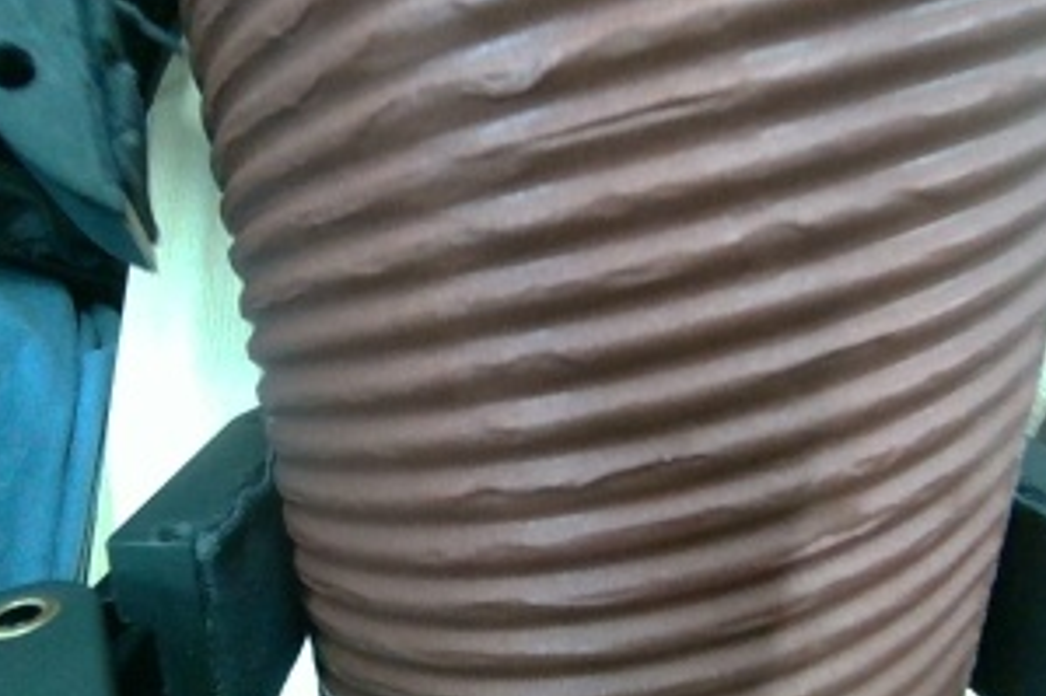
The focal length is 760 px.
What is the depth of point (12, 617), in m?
0.064
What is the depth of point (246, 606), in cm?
7.0
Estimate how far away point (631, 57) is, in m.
0.043
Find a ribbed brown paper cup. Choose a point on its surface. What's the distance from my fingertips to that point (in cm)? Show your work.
Where the fingertips would meet: at (603, 456), depth ≈ 11.2 cm
Ribbed brown paper cup: at (652, 218), depth ≈ 4.6 cm
Forward = object depth - fingertip depth = 4.6 - 11.2 = -6.6 cm
Right of the fingertips ≈ -0.2 cm
Down from the fingertips ≈ -1.9 cm
Total distance = √(forward² + right² + down²) = √((-6.6)² + (-0.2)² + (-1.9)²) = 6.9 cm
